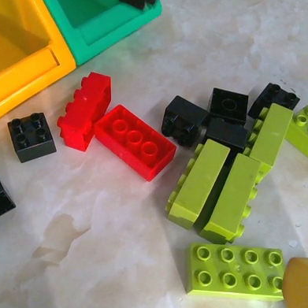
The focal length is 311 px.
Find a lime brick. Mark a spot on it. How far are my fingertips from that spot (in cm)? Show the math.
Where the fingertips would meet: at (129, 272), depth ≈ 9.4 cm
Lime brick: at (238, 269), depth ≈ 20.4 cm
Ahead = object depth − fingertip depth = 20.4 − 9.4 = 11.0 cm
Right of the fingertips ≈ 7.3 cm
Down from the fingertips ≈ 3.8 cm
Total distance = √(ahead² + right² + down²) = √(11.0² + 7.3² + 3.8²) = 13.7 cm
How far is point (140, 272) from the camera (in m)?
0.221
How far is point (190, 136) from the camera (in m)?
0.261
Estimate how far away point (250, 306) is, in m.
0.210
